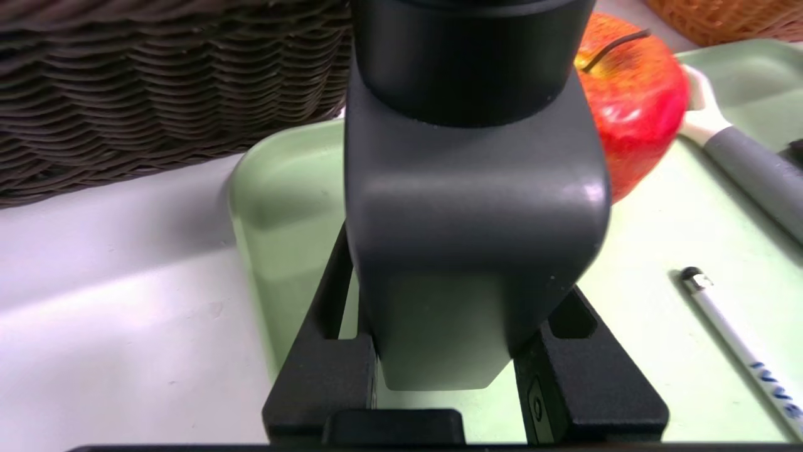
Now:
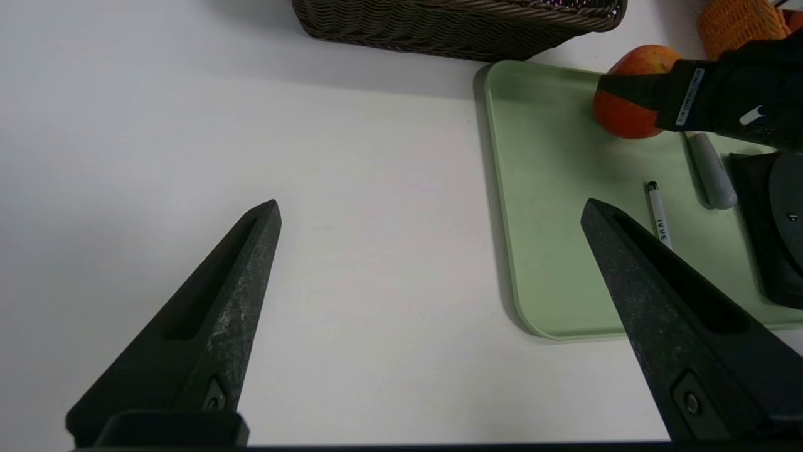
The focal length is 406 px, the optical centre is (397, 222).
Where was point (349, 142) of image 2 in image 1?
out of view
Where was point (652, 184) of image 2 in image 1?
[691, 277]
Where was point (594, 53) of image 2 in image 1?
hidden
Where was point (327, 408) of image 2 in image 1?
out of view
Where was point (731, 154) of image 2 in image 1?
[792, 144]
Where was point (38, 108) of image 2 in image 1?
out of view
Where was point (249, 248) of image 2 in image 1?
on the gripper
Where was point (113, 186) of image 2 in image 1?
out of view
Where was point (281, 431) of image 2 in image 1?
out of view
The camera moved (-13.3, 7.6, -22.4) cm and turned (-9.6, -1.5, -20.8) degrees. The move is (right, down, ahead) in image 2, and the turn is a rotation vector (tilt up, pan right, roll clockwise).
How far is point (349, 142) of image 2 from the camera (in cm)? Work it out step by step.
Match in image 1: out of view, so can't triangulate
Estimated depth ≈ 33.8 cm
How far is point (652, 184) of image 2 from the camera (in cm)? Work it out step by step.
Match in image 1: (691, 277)
Lens distortion: small
Corrected for the turn = (691, 277) rotated by (9.6, 1.5, 20.8) degrees = (672, 312)
Shift in y = 312 - 184 = 128 px
Pixels from centre = 312 - 222 = 90 px
Depth = (focal length * move down - pixels from centre * move ahead) / shift = (406 * 7.6 - 90 * (-22.4)) / 128 = (3085.6 - (-2016)) / 128 = 5101.6 / 128 = 39.9 cm
